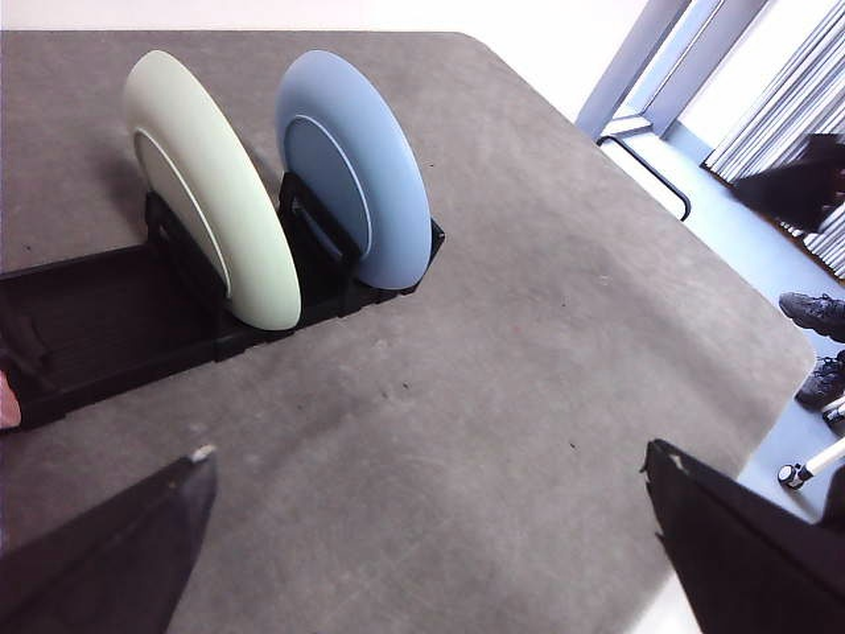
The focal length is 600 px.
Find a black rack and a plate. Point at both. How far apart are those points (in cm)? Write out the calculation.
Black rack: at (101, 324), depth: about 43.5 cm
Plate: at (194, 161), depth: about 33.2 cm
Difference across the image: about 14.1 cm
Depth difference = 43.5 - 33.2 = 10.3 cm
Total distance = sqrt(difference across the image^2 + depth difference^2) = sqrt(14.1^2 + 10.3^2) = 17.5 cm
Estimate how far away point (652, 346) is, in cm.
70.5
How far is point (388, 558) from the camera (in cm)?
41.0
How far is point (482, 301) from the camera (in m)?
0.63
